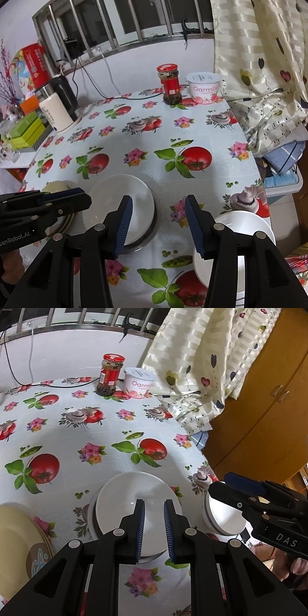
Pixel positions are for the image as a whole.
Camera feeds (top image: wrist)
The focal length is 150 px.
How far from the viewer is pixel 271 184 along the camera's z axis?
49.3cm

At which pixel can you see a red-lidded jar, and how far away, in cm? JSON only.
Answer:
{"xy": [169, 84], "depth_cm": 41.9}

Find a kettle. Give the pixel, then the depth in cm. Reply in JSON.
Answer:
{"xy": [57, 113], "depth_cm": 48.8}

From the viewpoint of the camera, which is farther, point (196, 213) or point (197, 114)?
point (197, 114)

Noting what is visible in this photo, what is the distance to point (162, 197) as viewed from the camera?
26.3 centimetres

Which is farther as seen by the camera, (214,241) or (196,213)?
(196,213)

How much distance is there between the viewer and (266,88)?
38.2 centimetres

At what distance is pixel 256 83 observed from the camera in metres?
0.40

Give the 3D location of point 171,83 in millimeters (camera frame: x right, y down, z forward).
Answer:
(55, -222, 417)

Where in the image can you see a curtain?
(269,71)

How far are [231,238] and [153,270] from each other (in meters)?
0.18

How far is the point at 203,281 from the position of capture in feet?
0.36

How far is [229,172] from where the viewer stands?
26.2 cm

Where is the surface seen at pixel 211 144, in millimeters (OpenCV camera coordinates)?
(134, -23, 321)

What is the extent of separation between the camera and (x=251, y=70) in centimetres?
37.7

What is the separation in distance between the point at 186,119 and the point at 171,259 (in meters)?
0.35

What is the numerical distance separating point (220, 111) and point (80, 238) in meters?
0.45

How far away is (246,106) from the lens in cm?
46.2

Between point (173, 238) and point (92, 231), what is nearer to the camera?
point (92, 231)

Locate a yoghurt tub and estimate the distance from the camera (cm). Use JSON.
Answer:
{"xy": [204, 88], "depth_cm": 39.6}

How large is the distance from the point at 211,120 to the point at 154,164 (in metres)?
0.21
